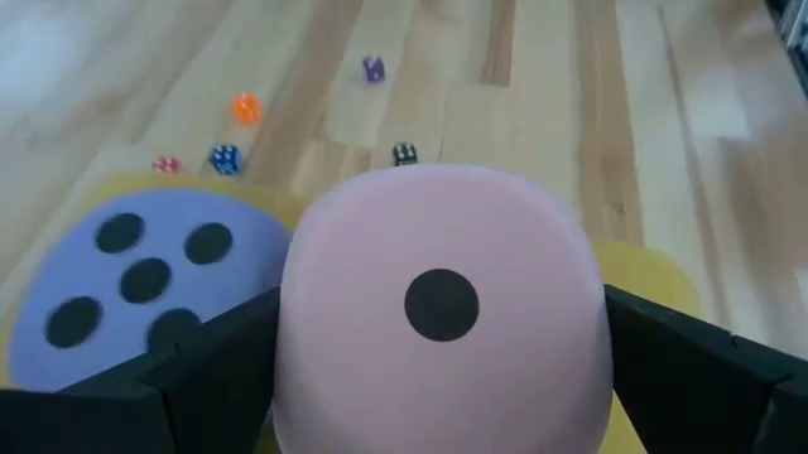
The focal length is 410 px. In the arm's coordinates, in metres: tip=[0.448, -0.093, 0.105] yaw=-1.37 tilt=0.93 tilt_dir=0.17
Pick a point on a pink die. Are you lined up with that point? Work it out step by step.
Pink die: pixel (441, 303)
Where the gripper would land if lowered vertically: (444, 302)
Offset right in the image ≈ -0.003 m
Offset up in the image ≈ -0.008 m
Image right, in the arm's axes = (cos(yaw), sin(yaw)) = (cos(-1.37), sin(-1.37)) = (0.199, -0.980)
Image up, in the arm's axes = (-sin(yaw), cos(yaw)) = (0.980, 0.199)
Move = offset right * image right + offset up * image up = -0.003 * (0.199, -0.980) + (-0.008) * (0.980, 0.199) = (-0.008, 0.001) m
New position = tip + move = (0.448, -0.093) + (-0.008, 0.001) = (0.440, -0.092) m
Length of the move = sqrt((-0.008)^2 + 0.001^2) = 0.008 m
Lined up (within 0.02 m)? 0.008 < 0.02, so yes
